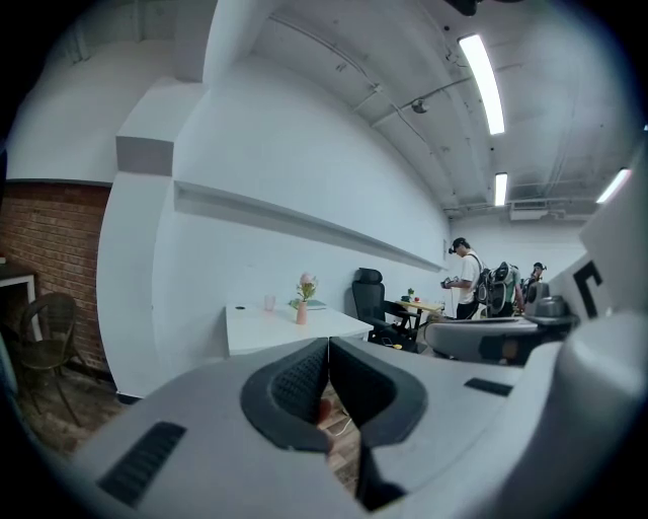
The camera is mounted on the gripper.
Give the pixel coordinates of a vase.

(301, 315)

